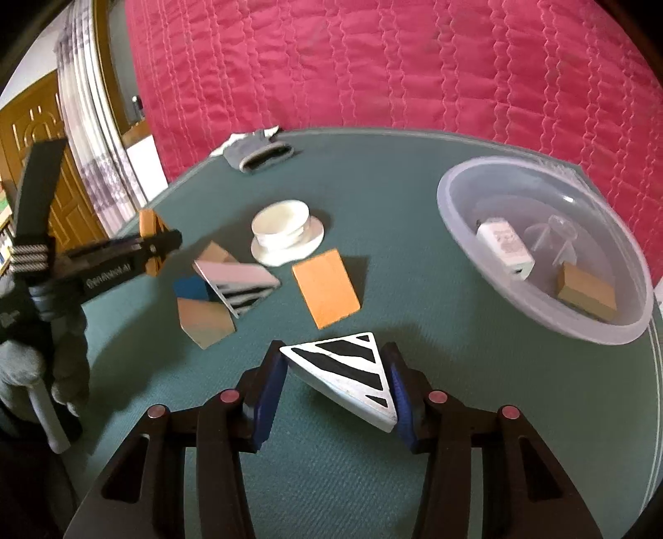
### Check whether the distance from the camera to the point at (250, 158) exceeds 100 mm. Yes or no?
yes

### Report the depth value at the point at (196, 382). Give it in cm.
About 13.7 cm.

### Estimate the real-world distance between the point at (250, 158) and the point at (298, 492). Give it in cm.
My estimate is 37.3 cm.

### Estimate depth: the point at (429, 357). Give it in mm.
128 mm, roughly.

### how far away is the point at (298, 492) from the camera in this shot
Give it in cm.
Approximately 9.0 cm.

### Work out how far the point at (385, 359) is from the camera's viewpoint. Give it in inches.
Depth: 4.0 in.

